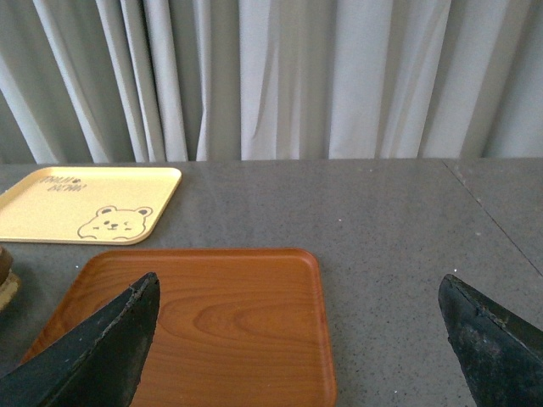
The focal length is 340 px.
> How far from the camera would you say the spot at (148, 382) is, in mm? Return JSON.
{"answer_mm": 316}
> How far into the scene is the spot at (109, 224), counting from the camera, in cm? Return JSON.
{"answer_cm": 53.1}
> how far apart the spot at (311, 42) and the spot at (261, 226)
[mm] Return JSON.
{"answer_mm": 335}
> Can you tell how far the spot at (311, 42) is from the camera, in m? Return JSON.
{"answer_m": 0.586}
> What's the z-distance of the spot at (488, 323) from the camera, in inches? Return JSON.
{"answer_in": 3.1}
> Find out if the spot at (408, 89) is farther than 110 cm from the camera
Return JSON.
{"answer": false}
